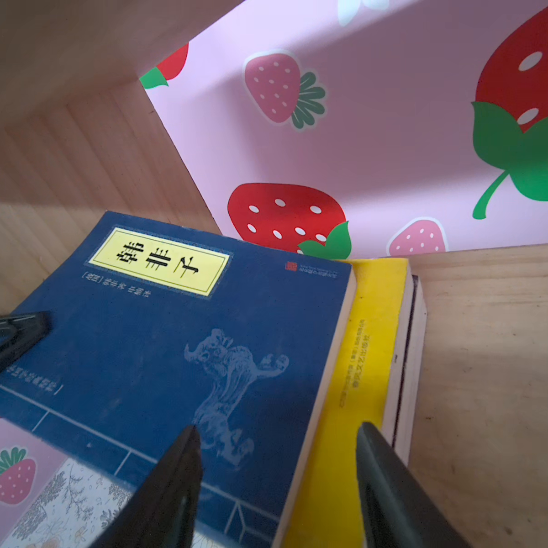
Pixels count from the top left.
Input: In a mirror-image copy of the picture, is the yellow book at <364, 394> farther right than the navy book at <197, 332>?
Output: no
Input: With the camera held level facing south, which way from centre lies the yellow book at <364, 394>, east or west?
Output: west
